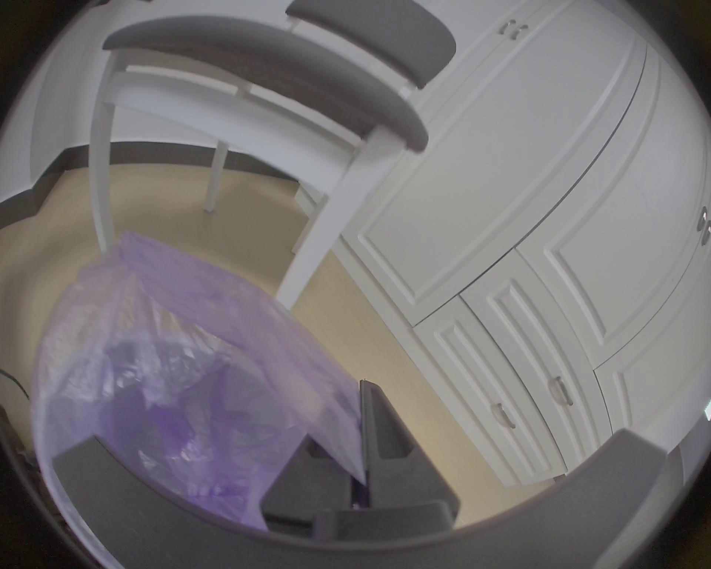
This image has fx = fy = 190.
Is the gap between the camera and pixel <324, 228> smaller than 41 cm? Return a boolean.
True
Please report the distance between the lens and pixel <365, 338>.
Close to 56.2 cm.
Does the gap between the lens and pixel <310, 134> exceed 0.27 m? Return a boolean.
False
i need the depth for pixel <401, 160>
Depth: 51.2 cm.
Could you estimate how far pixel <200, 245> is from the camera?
Roughly 42.3 cm from the viewpoint.
